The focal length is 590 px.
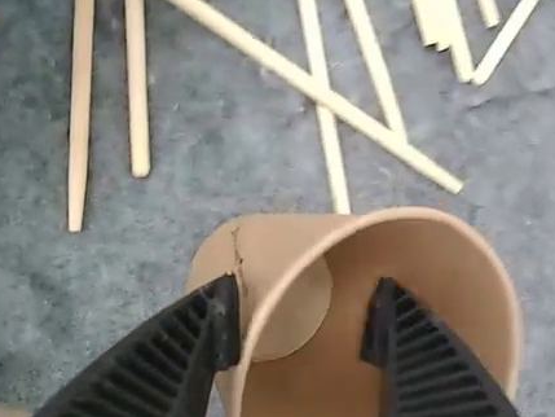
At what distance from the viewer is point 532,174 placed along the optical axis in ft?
0.79

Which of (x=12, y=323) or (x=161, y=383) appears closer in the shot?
(x=161, y=383)

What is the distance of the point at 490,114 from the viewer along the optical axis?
0.769 ft

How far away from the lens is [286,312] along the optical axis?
20.7 cm

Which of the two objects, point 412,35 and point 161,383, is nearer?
point 161,383

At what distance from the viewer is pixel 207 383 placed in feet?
0.36

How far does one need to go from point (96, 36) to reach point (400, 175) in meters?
0.12

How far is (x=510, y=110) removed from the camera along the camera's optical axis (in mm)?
237

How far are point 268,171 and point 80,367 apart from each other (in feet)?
0.30

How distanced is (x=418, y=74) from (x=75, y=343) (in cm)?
15.6

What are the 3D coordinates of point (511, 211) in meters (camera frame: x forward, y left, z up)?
(0.241, -0.095, -0.001)

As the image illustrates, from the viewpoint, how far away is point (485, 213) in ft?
0.78

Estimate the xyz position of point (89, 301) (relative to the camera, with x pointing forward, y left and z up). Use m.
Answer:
(0.195, 0.062, -0.031)

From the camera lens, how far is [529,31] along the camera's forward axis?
23.5 centimetres

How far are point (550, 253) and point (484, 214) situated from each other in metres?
0.04

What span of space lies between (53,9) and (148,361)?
130 millimetres

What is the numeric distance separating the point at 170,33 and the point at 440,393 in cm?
14.6

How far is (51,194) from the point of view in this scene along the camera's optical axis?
0.618 feet

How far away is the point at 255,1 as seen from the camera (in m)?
0.20

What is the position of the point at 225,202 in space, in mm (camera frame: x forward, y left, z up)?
(206, 18, 2)
